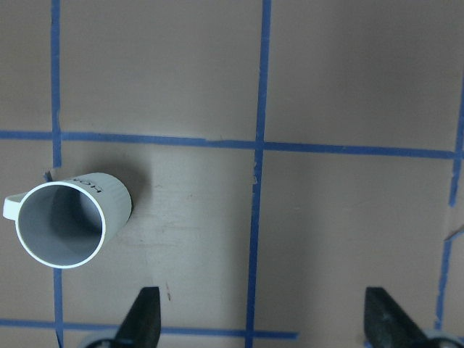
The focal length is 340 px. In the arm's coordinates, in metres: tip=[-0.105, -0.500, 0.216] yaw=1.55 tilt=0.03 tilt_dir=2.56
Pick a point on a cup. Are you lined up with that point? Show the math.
Cup: at (69, 220)
Spot straight below the gripper: (242, 204)
Offset right in the picture ≈ -0.204 m
Offset up in the picture ≈ -0.012 m
Picture right, in the arm's axes = (cos(yaw), sin(yaw)) = (cos(1.55), sin(1.55)) = (0.021, 1.000)
Picture up, in the arm's axes = (-sin(yaw), cos(yaw)) = (-1.000, 0.021)
Move = offset right × picture right + offset up × picture up = -0.204 × (0.021, 1.000) + (-0.012) × (-1.000, 0.021) = (0.008, -0.204) m
New position = tip + move = (-0.105, -0.500) + (0.008, -0.204) = (-0.097, -0.704) m
Distance to move = √(0.008² + (-0.204)²) = 0.204 m
Lined up (within 0.02 m)? 0.204 ≥ 0.02, so no
